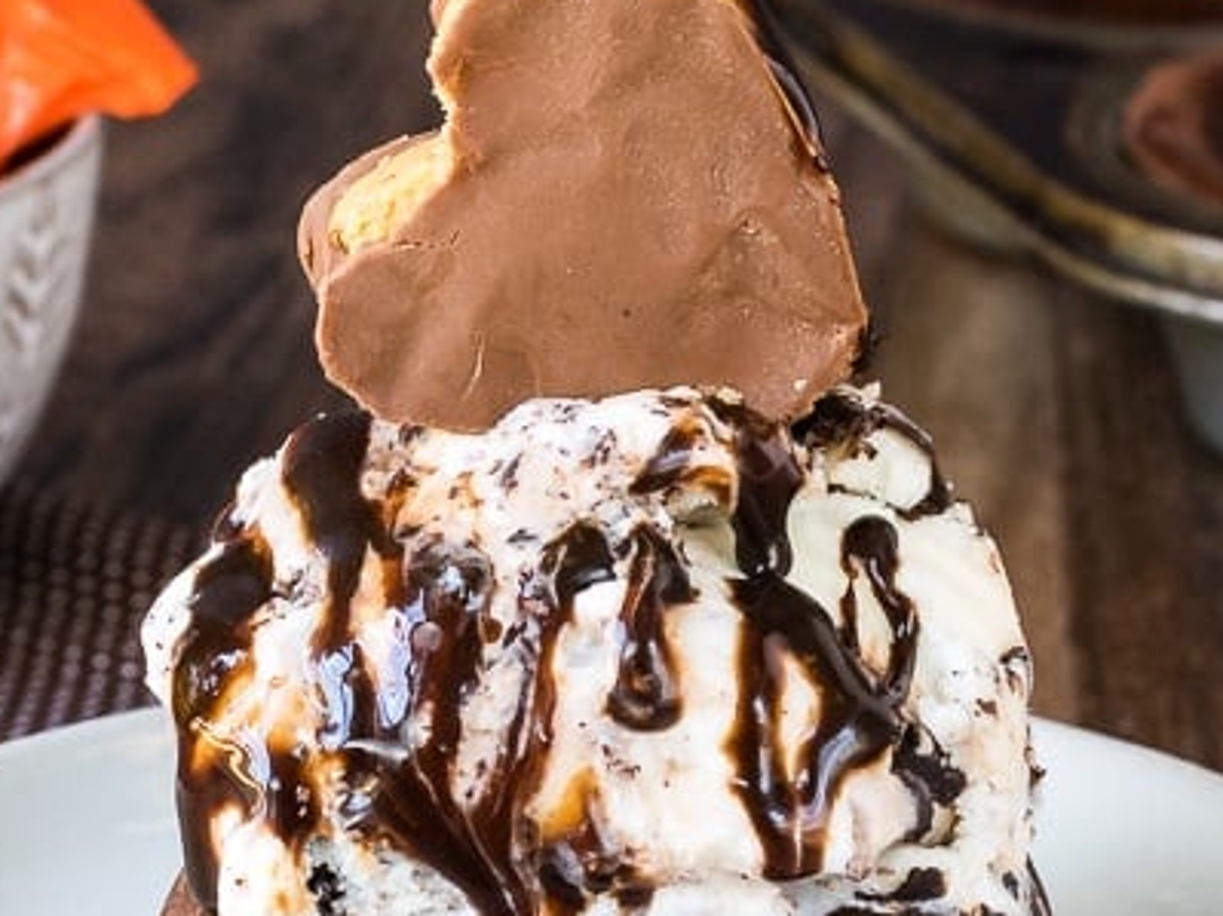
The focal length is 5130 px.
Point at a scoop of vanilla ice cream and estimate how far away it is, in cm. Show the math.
Position in the image: (593, 678)
Endpoints: (163, 696), (1022, 654)
Span in the image = √((1022 − 163)² + (696 − 654)²) = 860 px
Physical span ≈ 6.9 cm
Distance = focal length × physical span / span in the image = 5130 × 6.9 / 860 = 41.2 cm
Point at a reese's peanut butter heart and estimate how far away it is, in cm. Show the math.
Position in the image: (590, 194)
Endpoints: (320, 323), (804, 96)
Span in the image = √((804 − 320)² + (323 − 96)²) = 535 px
Physical span ≈ 4.3 cm
Distance = focal length × physical span / span in the image = 5130 × 4.3 / 535 = 41.2 cm
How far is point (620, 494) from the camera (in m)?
0.41
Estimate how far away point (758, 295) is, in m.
0.42
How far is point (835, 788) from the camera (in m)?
0.41
